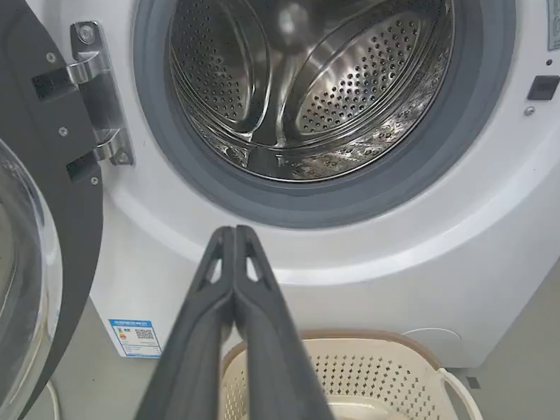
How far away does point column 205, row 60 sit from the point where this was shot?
about 39.7 centimeters
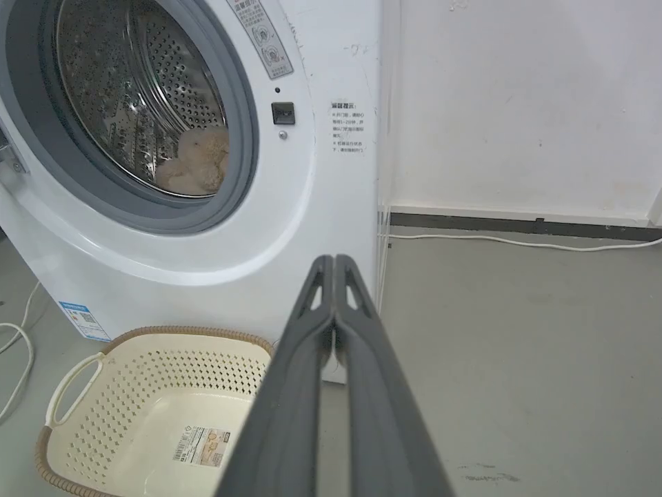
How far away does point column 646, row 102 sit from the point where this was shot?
about 69.3 centimeters
